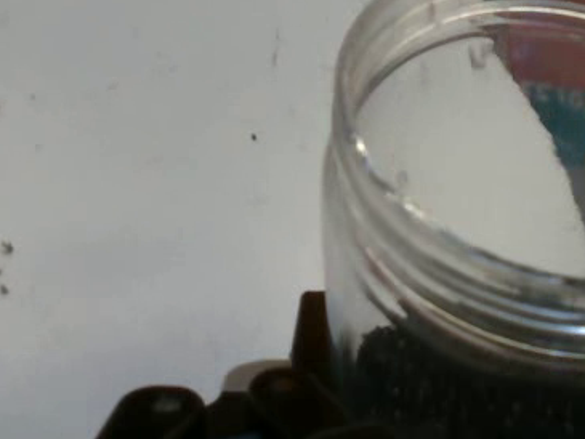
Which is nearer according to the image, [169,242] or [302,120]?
[169,242]

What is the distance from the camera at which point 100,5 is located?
0.479 meters

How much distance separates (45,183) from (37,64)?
0.250 ft

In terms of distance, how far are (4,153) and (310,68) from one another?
142mm

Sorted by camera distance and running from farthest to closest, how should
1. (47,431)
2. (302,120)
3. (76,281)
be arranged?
(302,120)
(76,281)
(47,431)

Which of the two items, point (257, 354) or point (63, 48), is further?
point (63, 48)

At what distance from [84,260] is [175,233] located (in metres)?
0.037

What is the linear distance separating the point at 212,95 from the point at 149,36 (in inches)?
2.07

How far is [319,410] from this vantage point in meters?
0.136

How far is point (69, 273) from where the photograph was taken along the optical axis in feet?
1.220

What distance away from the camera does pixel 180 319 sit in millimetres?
359

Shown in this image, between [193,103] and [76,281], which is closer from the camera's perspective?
[76,281]

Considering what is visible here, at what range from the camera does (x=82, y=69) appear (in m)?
0.448

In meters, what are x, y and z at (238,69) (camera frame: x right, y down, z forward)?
(-0.025, -0.070, 0.448)

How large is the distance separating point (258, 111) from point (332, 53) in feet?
0.173

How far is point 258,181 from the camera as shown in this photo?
1.322ft

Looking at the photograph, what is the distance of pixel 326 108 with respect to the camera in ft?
1.418

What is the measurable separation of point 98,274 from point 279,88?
126mm

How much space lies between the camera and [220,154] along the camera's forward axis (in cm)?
41.3

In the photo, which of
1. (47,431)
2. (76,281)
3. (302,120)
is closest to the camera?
(47,431)

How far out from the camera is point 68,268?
374 millimetres

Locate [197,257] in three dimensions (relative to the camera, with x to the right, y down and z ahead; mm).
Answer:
(-37, 15, 377)

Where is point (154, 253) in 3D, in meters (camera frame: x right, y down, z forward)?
(-0.054, 0.013, 0.378)
